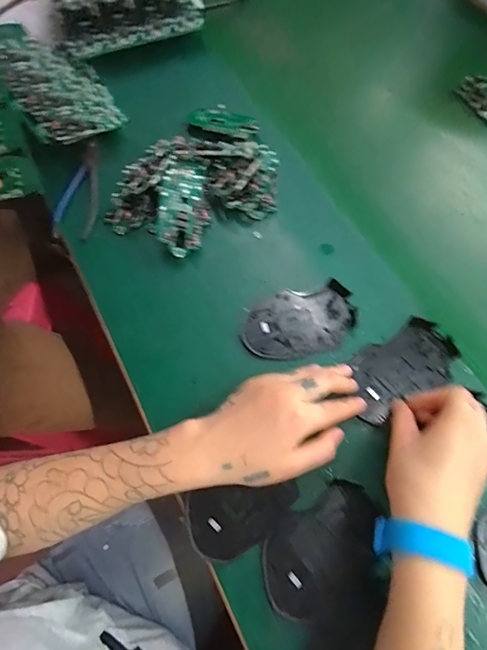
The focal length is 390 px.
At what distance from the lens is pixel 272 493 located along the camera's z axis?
1.134ft

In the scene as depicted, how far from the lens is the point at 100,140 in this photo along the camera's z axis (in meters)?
0.512

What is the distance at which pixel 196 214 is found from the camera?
0.447m

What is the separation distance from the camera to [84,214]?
18.32 inches

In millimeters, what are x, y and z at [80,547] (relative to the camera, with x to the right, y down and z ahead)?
(-192, 263, 458)

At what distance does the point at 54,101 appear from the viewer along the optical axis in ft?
1.543

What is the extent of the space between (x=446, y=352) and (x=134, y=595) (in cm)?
42.1

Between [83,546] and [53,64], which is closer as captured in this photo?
[83,546]

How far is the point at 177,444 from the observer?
31.8cm

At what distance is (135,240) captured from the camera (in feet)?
1.498

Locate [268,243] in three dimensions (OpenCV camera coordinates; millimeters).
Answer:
(29, -93, 444)

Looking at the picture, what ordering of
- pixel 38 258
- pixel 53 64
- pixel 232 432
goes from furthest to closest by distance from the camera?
pixel 38 258, pixel 53 64, pixel 232 432

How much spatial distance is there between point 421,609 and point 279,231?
35.9 centimetres

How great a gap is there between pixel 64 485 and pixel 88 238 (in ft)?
0.897

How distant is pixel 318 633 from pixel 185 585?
182 millimetres

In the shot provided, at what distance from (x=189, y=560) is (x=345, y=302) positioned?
0.338m

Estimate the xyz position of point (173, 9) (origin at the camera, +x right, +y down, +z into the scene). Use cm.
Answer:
(-10.2, -45.9, 56.3)

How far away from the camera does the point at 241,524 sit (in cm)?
33.7

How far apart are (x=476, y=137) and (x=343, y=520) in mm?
513

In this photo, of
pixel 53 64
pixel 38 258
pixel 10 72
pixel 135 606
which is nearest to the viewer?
pixel 135 606

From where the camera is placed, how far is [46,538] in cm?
31.7

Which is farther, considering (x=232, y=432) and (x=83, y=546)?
(x=83, y=546)
